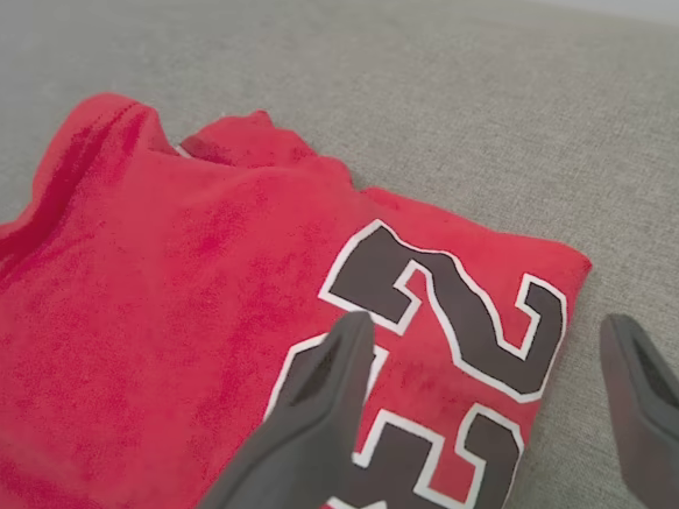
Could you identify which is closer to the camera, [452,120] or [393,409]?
[393,409]

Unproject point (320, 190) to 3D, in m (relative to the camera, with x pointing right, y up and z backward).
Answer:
(-0.006, 0.022, -0.204)

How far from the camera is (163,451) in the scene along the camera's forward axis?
189 mm

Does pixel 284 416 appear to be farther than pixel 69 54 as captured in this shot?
No

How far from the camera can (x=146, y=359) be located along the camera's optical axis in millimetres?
202

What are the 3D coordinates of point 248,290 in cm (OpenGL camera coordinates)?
(-2.7, -1.1, -19.0)

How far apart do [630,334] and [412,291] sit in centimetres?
8.7

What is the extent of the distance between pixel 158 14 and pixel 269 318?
1.203ft

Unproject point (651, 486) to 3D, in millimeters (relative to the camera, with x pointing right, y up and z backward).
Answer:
(44, -34, -74)

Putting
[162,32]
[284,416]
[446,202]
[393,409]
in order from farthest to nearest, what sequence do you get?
[162,32], [446,202], [393,409], [284,416]

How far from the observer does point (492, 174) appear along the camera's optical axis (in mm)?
260

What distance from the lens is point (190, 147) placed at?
0.984ft

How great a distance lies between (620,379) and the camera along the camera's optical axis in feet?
0.288

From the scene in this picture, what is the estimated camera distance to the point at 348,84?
0.338 m

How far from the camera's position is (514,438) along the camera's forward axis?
0.531 feet

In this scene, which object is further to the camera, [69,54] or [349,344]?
[69,54]

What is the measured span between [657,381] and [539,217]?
16.0cm

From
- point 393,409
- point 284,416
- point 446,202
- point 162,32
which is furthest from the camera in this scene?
point 162,32

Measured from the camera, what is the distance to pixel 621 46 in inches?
12.32

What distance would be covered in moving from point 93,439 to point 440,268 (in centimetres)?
12.2

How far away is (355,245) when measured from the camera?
0.604 ft

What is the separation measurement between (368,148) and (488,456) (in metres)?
0.179

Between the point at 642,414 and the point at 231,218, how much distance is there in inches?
6.04
